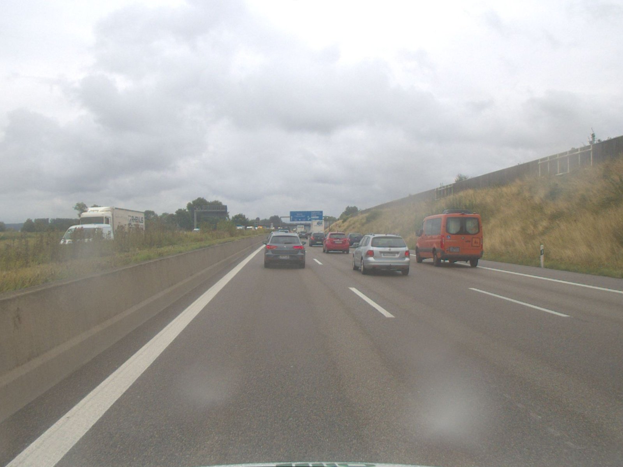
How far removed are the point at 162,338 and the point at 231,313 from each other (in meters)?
2.83

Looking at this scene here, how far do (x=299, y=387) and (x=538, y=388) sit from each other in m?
2.41

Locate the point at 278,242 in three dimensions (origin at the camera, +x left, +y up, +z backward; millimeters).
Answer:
(1300, -346, -24595)

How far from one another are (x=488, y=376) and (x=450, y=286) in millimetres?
11858

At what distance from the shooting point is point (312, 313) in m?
11.8

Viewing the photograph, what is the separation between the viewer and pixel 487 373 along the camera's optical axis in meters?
6.94

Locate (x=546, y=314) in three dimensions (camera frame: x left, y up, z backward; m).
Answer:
(-4.53, -1.49, -12.26)

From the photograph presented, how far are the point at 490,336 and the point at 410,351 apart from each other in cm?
186

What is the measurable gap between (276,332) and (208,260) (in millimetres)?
11566

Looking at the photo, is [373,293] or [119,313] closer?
[119,313]

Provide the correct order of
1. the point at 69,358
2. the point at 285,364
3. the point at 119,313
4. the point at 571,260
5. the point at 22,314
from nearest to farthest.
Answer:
the point at 22,314 < the point at 69,358 < the point at 285,364 < the point at 119,313 < the point at 571,260

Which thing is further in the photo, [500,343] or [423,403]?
[500,343]

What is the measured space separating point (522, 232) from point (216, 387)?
42206 millimetres

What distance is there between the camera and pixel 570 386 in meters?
6.43

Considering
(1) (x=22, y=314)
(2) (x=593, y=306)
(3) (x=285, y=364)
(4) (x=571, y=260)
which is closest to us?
(1) (x=22, y=314)

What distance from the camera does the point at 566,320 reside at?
11496 mm

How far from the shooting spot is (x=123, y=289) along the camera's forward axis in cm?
923

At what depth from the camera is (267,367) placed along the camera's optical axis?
7116mm

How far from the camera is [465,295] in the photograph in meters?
15.6

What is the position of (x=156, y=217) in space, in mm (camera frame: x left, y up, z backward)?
(5642, 547, -22742)

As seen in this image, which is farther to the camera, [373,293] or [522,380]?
[373,293]

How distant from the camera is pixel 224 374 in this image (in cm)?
668

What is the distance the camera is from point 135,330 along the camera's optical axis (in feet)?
30.8
